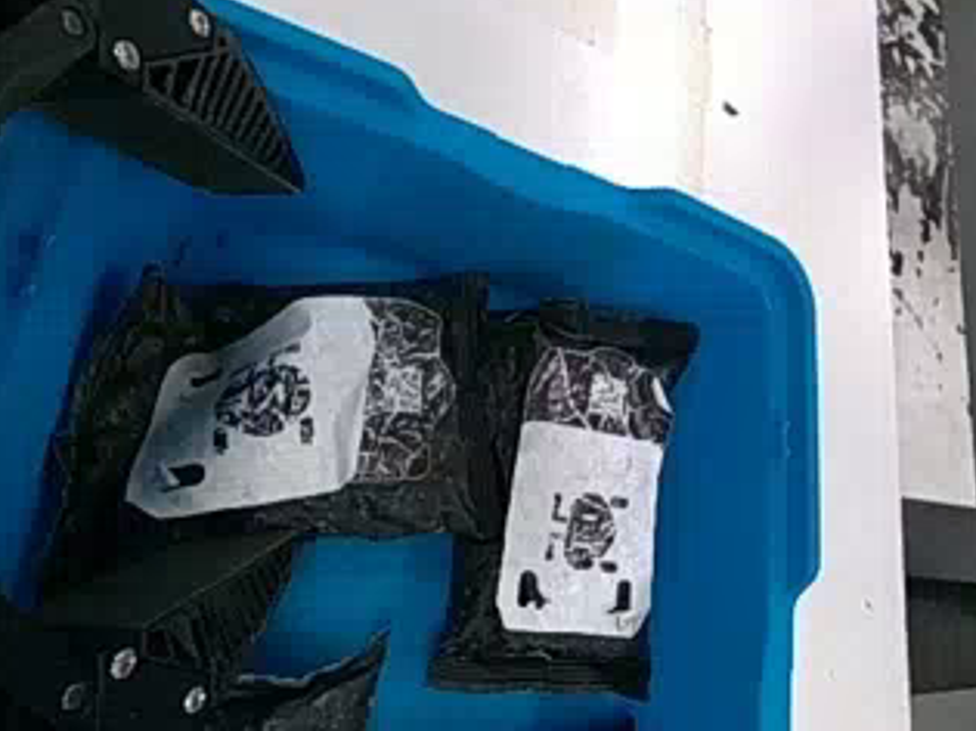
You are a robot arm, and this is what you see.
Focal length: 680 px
Question: What's the camera's distance to the white label @ (295, 413) (centimetres)? No need to be exact. Say it as you would aloud.
Answer: eighteen centimetres

Question: the white label @ (295, 413), width
Answer in centimetres. No need to be exact. Say it as you would aloud.
Answer: five centimetres

Question: Need the white label @ (295, 413)'s length. Answer in centimetres. No need to be exact. Say it as you would aloud.
Answer: eight centimetres

